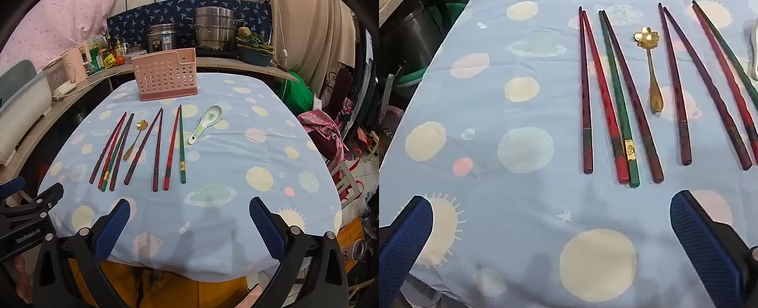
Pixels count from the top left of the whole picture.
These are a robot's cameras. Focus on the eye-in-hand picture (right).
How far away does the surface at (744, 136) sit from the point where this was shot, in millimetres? 223 mm
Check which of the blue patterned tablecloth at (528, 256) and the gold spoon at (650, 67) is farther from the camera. The gold spoon
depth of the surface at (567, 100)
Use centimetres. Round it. 27 cm
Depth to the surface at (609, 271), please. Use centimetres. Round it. 19 cm
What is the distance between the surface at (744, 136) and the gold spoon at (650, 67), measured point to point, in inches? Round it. 5 in
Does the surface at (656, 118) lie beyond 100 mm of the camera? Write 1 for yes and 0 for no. 1
